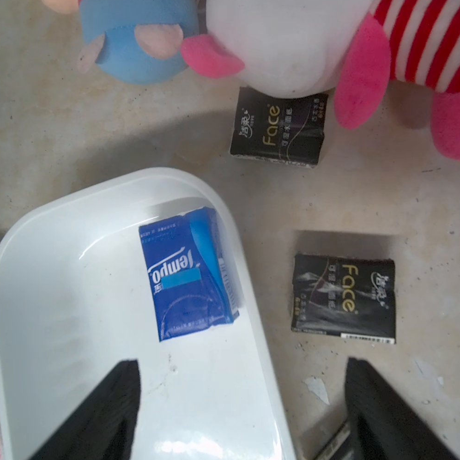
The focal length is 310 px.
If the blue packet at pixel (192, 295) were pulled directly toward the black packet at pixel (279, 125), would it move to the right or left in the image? right
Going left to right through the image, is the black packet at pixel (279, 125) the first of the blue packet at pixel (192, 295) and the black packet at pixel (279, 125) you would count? no
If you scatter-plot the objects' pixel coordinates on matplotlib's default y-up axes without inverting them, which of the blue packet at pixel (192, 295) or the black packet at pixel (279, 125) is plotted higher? the blue packet
